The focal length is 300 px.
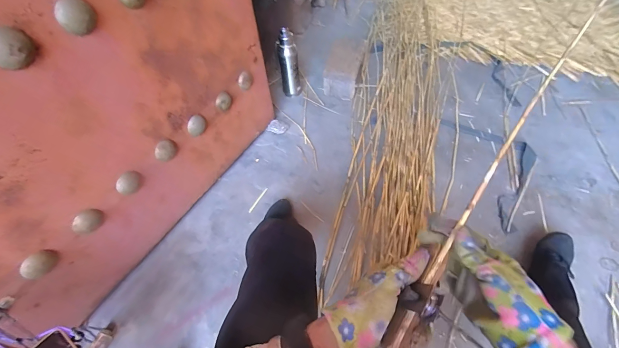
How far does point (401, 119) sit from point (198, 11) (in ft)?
2.549

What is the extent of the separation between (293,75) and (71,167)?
2.865ft

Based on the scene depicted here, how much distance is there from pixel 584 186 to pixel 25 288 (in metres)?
1.546

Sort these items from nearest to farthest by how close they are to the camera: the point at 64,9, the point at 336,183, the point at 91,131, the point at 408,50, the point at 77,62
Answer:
1. the point at 64,9
2. the point at 77,62
3. the point at 91,131
4. the point at 336,183
5. the point at 408,50

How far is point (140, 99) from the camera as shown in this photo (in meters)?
0.687

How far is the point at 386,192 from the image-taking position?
95.4 cm

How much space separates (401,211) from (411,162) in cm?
20.6

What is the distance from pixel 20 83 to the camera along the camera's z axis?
0.484m

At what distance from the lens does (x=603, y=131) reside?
1.113m

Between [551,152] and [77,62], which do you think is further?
[551,152]

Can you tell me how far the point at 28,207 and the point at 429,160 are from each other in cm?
107.3

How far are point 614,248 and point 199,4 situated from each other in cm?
128.2

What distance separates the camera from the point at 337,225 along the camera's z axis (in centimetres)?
91.5

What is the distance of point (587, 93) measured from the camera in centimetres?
124.9

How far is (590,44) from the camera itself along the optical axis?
4.634 ft

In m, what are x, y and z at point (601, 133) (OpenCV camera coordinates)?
(1.095, -0.152, 1.106)

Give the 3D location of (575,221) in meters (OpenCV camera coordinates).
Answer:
(0.792, 0.141, 0.879)

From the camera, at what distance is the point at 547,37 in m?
1.456

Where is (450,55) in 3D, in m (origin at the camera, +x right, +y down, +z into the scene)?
(0.681, -0.573, 1.427)

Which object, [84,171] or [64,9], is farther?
[84,171]

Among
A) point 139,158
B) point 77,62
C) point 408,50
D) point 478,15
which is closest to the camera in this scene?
point 77,62

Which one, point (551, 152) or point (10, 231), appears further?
point (551, 152)

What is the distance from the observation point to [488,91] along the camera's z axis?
4.199 ft
